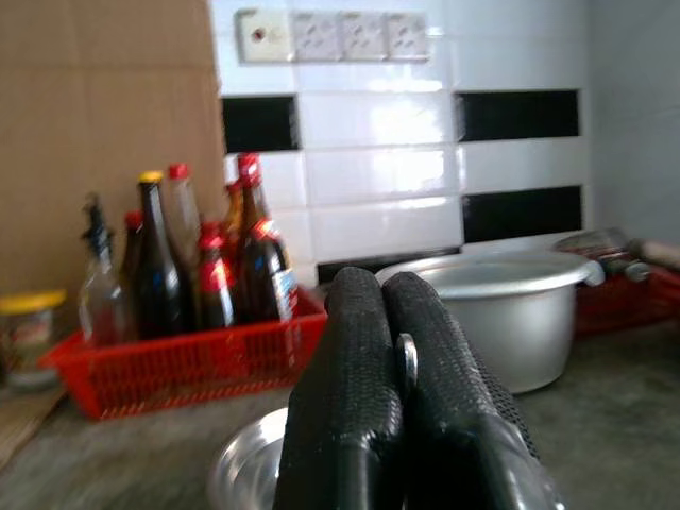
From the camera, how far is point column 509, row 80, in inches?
Around 32.0 in.

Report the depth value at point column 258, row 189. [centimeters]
Around 52.6 cm.

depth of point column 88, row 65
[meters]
Around 0.623 m.

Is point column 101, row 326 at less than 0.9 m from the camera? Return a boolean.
True

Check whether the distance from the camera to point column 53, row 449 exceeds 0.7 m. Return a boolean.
False

